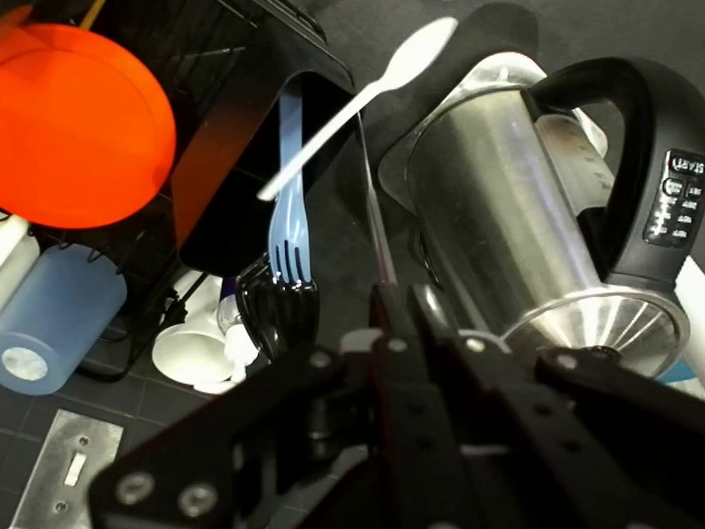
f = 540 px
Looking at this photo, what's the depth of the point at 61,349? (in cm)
Approx. 41.6 cm.

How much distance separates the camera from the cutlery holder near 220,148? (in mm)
Approx. 334 mm.

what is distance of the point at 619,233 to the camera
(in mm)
Approx. 301 mm.

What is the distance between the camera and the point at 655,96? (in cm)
Approx. 30.0 cm.

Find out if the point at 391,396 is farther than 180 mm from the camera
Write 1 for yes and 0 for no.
0

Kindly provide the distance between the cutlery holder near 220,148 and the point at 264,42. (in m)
Approx. 0.070 m.

